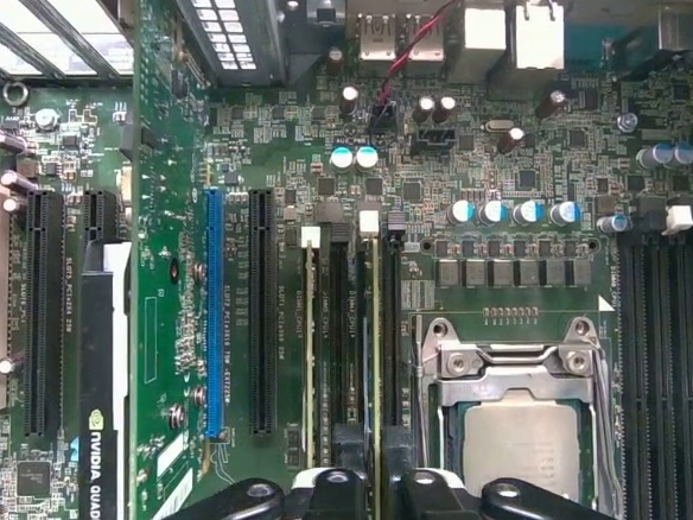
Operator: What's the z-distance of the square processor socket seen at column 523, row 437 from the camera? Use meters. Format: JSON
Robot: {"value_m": 0.174}
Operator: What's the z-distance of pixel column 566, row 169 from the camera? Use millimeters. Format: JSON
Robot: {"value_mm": 187}
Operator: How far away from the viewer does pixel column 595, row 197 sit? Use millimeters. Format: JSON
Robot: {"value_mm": 186}
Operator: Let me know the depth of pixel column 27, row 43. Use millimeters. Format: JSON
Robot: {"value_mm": 154}
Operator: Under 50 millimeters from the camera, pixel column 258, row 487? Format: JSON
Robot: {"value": false}
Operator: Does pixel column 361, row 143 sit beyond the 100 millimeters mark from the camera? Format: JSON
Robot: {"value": true}
